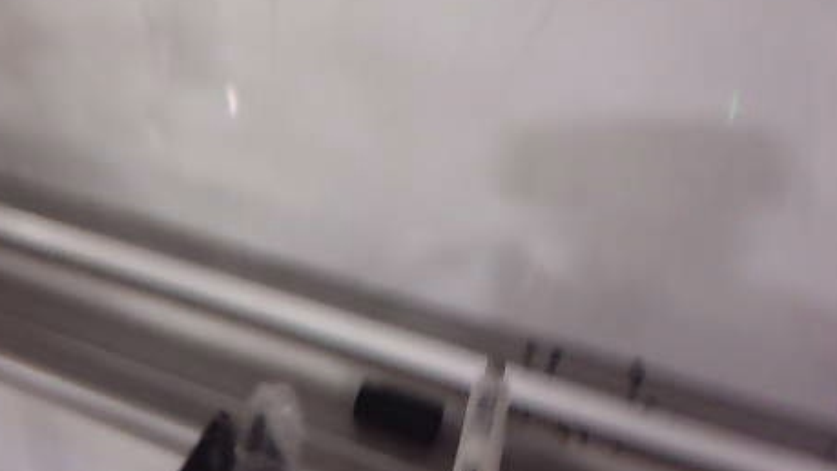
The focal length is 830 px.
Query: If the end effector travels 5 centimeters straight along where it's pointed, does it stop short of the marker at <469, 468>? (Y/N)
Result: Y
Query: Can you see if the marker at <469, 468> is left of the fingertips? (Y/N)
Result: N
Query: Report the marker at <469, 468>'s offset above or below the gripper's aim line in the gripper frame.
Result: down: 18.6 centimeters
